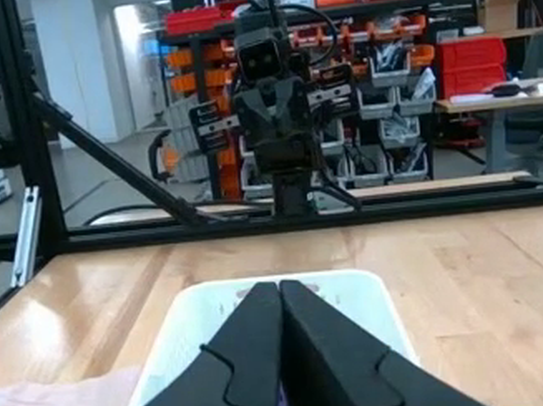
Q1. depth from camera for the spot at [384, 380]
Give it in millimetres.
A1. about 65 millimeters

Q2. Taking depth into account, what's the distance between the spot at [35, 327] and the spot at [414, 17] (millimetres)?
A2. about 2670 millimeters

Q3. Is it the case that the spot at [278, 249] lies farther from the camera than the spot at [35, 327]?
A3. yes

